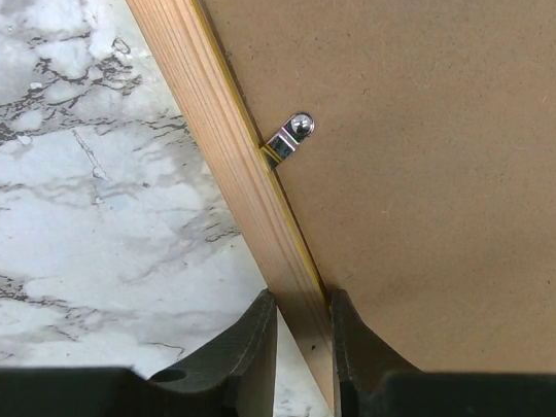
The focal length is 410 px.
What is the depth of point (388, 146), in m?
0.131
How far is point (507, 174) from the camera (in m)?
0.139
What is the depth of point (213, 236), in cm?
14.7
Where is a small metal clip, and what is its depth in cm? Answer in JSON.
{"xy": [298, 127], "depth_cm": 12.6}
